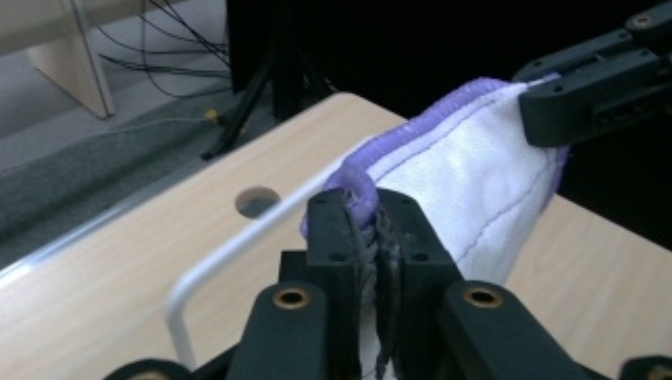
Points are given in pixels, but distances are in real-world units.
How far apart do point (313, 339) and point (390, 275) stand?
26mm

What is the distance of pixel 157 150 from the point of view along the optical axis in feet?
4.872

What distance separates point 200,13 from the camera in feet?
7.354

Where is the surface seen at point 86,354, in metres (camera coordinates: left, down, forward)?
(0.197, 0.130, 0.347)

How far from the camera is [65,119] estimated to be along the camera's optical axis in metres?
1.569

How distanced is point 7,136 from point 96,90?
0.332m

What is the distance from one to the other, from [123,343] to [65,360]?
0.043 metres

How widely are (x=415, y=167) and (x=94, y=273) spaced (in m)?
0.366

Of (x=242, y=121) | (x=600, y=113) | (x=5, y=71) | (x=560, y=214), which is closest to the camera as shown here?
(x=600, y=113)

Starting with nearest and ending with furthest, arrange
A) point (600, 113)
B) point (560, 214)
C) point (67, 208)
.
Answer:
point (600, 113)
point (560, 214)
point (67, 208)

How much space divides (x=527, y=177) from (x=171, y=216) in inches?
15.12

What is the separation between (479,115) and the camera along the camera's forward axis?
159 millimetres

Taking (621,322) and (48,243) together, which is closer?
(621,322)

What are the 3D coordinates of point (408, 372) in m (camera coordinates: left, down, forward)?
(-0.013, 0.033, 0.081)

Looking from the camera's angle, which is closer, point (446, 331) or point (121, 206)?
point (446, 331)

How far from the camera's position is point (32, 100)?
163.6 cm

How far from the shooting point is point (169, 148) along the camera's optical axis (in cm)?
149.6

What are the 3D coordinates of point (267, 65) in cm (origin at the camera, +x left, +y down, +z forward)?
(21.9, -39.8, 143.7)

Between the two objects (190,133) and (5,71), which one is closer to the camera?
(190,133)

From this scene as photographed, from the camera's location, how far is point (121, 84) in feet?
5.750

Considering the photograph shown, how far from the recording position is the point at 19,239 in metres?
1.176

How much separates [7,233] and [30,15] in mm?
627

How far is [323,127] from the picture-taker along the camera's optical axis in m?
0.592
